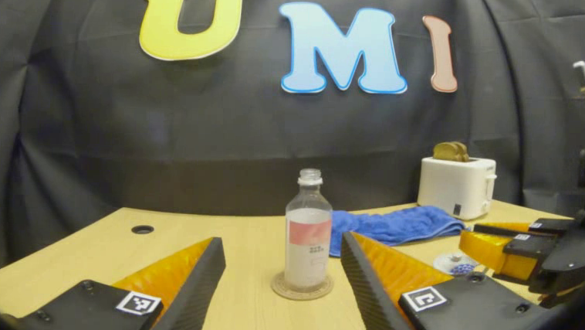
> How far does the surface at (228, 221) lie from the point of view of this shot? Round it.
0.64m
> Is it the case that the surface at (381, 203) lies farther from the camera than the surface at (130, 160)?
Yes
> How far away from the viewer does the surface at (108, 3) sit? Round it.
0.47m
